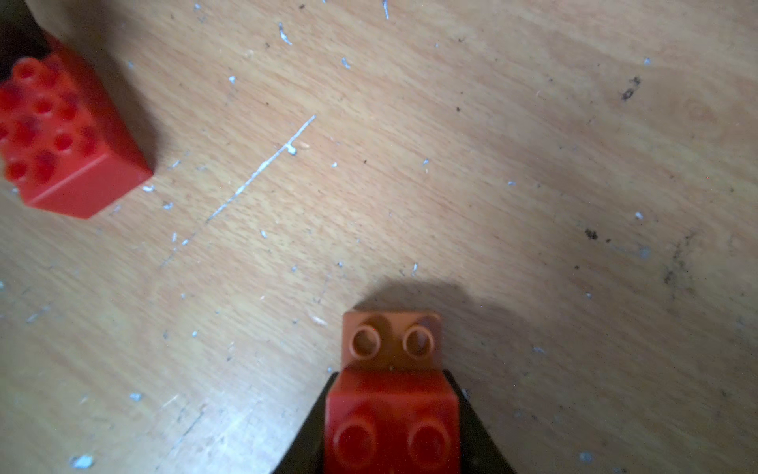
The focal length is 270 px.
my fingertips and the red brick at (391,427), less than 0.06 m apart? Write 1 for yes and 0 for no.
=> 1
